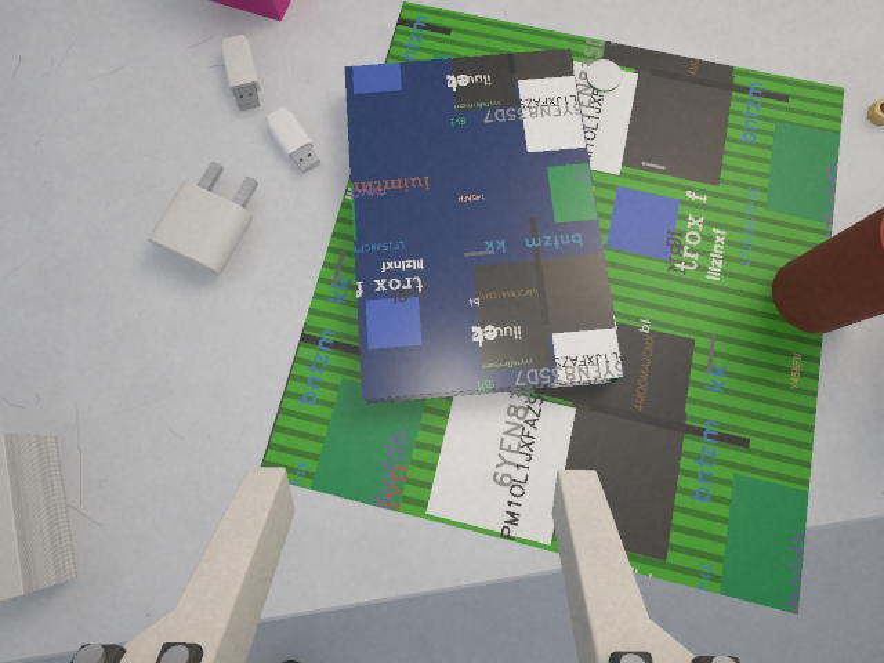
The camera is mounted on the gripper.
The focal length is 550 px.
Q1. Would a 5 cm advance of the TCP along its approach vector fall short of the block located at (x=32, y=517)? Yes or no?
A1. yes

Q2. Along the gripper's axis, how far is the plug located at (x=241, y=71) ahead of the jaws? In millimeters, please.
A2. approximately 249 mm

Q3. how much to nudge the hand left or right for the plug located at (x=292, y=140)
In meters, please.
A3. left 0.086 m

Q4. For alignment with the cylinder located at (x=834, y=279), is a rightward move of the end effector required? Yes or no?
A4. yes

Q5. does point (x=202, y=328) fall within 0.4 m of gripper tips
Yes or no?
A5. yes

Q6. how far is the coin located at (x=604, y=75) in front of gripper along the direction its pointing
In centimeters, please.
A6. approximately 26.0 cm

